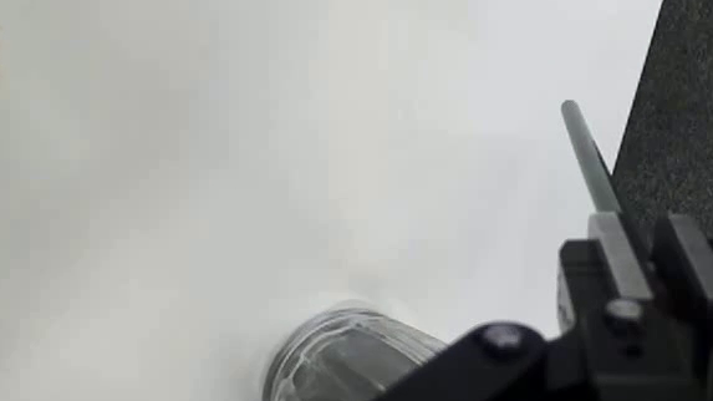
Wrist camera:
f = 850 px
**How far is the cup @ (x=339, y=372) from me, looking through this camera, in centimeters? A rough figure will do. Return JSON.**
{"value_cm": 28}

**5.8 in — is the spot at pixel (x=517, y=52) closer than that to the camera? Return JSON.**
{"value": false}

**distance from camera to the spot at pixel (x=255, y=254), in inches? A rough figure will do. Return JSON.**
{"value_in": 12}

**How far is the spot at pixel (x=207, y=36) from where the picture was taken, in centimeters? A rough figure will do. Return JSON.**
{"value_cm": 30}

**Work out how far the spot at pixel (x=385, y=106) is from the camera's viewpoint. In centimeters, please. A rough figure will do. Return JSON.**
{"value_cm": 32}

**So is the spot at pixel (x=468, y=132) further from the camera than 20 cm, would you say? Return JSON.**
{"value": true}

